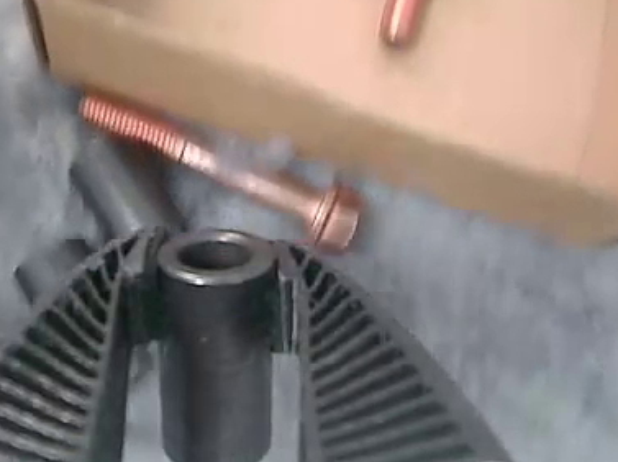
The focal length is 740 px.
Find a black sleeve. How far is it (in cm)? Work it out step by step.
Position in the image: (210, 372)
Edge pixels: (159, 352), (272, 352)
Size in the image = 272 − 159 = 113 px
Physical size ≈ 1.8 cm
Depth = focal length × physical size ÷ size in the image = 740 × 1.8 ÷ 113 = 11.8 cm
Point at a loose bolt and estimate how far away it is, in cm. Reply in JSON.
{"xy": [218, 171], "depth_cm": 18.1}
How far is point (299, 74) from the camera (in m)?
0.206
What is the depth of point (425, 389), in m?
0.092
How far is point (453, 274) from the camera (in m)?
0.185
